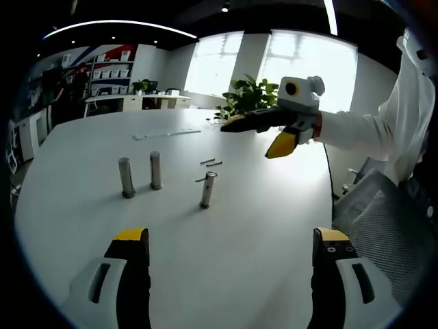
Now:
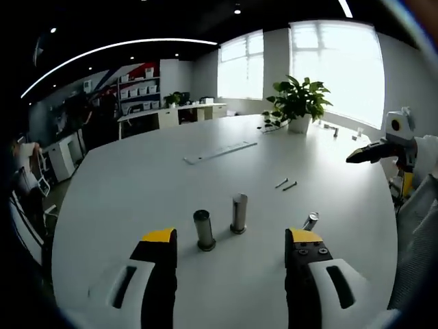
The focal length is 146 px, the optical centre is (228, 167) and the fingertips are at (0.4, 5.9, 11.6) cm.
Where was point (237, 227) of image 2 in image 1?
[154, 183]
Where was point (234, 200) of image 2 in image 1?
[151, 155]
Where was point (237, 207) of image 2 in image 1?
[152, 161]
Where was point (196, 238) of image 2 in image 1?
[121, 189]
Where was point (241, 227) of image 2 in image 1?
[158, 184]
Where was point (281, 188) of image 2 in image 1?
[205, 164]
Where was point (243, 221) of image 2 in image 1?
[158, 177]
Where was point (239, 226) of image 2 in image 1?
[156, 182]
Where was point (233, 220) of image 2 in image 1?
[151, 175]
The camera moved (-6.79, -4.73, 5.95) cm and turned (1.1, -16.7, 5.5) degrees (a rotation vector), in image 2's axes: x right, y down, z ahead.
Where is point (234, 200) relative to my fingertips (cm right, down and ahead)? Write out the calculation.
Match in image 1: (151, 155)
Lens distortion: small
Corrected for the turn = (151, 155) rotated by (-1.1, 16.7, -5.5) degrees = (199, 164)
Shift in y = 164 - 200 = -36 px
Pixels from centre = 164 - 167 = -3 px
Depth = (focal length · move down - pixels from centre · move ahead) / shift = (146 · (-4.73) - (-3) · 5.95) / (-36) = (-690.58 - (-17.85)) / (-36) = -672.73 / (-36) = 18.7 cm
Right of the camera = (x - centre x) · depth / focal length = (234 - 228) · 18.7 / 146 = 0.8 cm
Down from the camera = (y - centre y) · depth / focal length = (200 - 167) · 18.7 / 146 = 4.2 cm
From the fingertips = (right, down, depth) - fingertips = (0.8, 4.2, 18.7) - (0.4, 5.9, 11.6) = (0.4, -1.7, 7.1) cm
Would the fingertips close on that exact spot? no
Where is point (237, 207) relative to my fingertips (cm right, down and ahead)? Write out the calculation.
Match in image 1: (152, 161)
Lens distortion: small
Corrected for the turn = (152, 161) rotated by (-1.1, 16.7, -5.5) degrees = (200, 169)
Shift in y = 169 - 207 = -38 px
Pixels from centre = 169 - 167 = 2 px
Depth = (focal length · move down - pixels from centre · move ahead) / shift = (146 · (-4.73) - 2 · 5.95) / (-38) = (-690.58 - 11.9) / (-38) = -702.48 / (-38) = 18.5 cm
Right of the camera = (x - centre x) · depth / focal length = (237 - 228) · 18.5 / 146 = 1.1 cm
Down from the camera = (y - centre y) · depth / focal length = (207 - 167) · 18.5 / 146 = 5.1 cm
From the fingertips = (right, down, depth) - fingertips = (1.1, 5.1, 18.5) - (0.4, 5.9, 11.6) = (0.7, -0.8, 6.9) cm
Would the fingertips close on that exact spot? no
